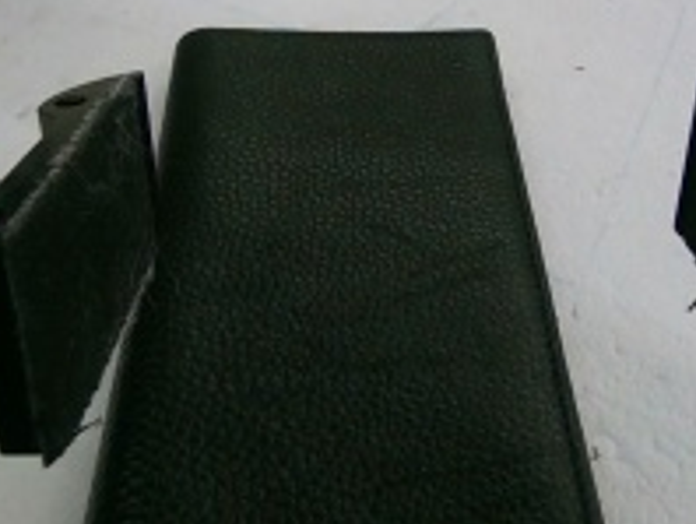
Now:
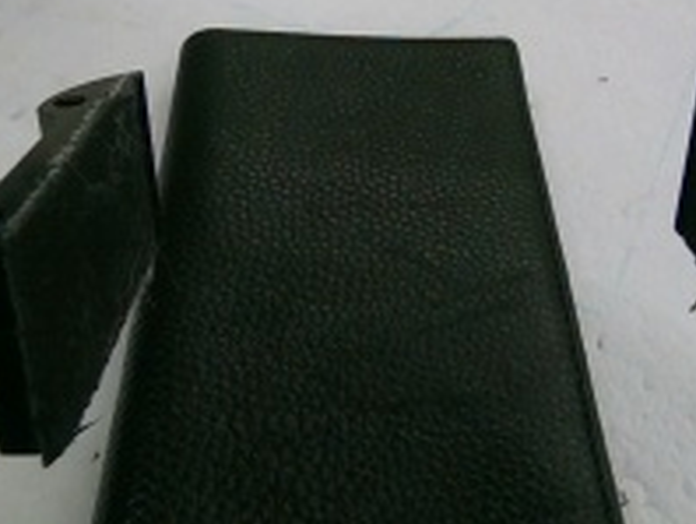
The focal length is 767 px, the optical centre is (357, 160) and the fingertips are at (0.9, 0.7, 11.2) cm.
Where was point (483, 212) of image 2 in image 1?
[459, 190]
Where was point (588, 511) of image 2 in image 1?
[555, 458]
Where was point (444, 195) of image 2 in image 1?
[423, 174]
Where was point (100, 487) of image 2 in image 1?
[96, 462]
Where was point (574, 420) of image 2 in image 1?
[545, 376]
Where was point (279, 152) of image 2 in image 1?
[267, 139]
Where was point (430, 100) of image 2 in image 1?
[410, 88]
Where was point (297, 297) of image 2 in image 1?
[283, 269]
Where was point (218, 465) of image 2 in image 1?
[209, 421]
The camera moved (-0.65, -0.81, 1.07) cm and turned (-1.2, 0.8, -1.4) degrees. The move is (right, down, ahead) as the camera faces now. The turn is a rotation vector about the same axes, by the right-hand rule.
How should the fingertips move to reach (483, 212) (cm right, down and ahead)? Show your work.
Match in image 1: (459, 190)
Lens distortion: small
With the camera's turn undone = (459, 190) rotated by (1.2, -0.8, 1.4) degrees = (447, 176)
Parallax in x = 447 - 483 = -36 px
Pixels from centre = 447 - 357 = 90 px
Depth = (focal length * move right - pixels from centre * move ahead) / parallax = (767 * (-0.65) - 90 * 1.07) / (-36) = (-498.55 - 96.3) / (-36) = -594.85 / (-36) = 16.5 cm
Right of the camera = (x - centre x) * depth / focal length = (483 - 357) * 16.5 / 767 = 2.7 cm
Down from the camera = (y - centre y) * depth / focal length = (212 - 160) * 16.5 / 767 = 1.1 cm
From the fingertips = (right, down, depth) - fingertips = (2.7, 1.1, 16.5) - (0.9, 0.7, 11.2) = (1.8, 0.4, 5.3) cm
Between the fingers? no
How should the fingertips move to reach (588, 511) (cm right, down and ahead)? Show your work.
Match in image 1: (555, 458)
Lens distortion: small
With the camera's turn undone = (555, 458) rotated by (1.2, -0.8, 1.4) degrees = (535, 443)
Parallax in y = 443 - 511 = -68 px
Pixels from centre = 443 - 160 = 283 px
Depth = (focal length * move down - pixels from centre * move ahead) / parallax = (767 * (-0.81) - 283 * 1.07) / (-68) = (-621.27 - 302.81) / (-68) = -924.08 / (-68) = 13.6 cm
Right of the camera = (x - centre x) * depth / focal length = (588 - 357) * 13.6 / 767 = 4.1 cm
Down from the camera = (y - centre y) * depth / focal length = (511 - 160) * 13.6 / 767 = 6.2 cm
From the fingertips = (right, down, depth) - fingertips = (4.1, 6.2, 13.6) - (0.9, 0.7, 11.2) = (3.2, 5.5, 2.4) cm
Between the fingers? no
